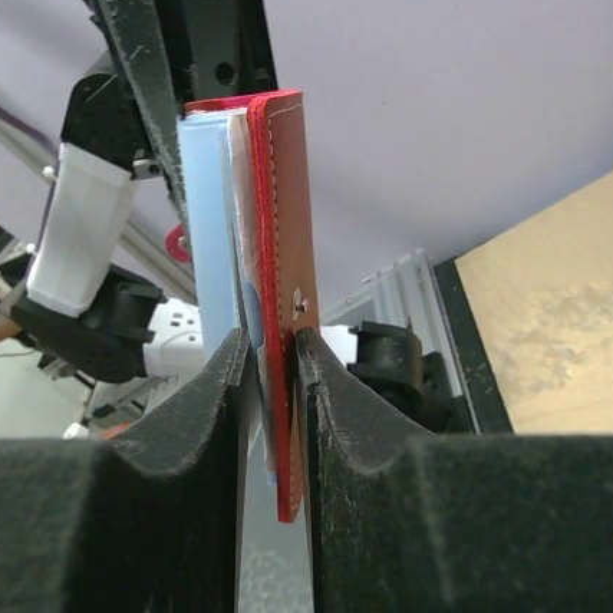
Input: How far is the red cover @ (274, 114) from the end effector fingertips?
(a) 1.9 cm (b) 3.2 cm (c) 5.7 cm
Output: c
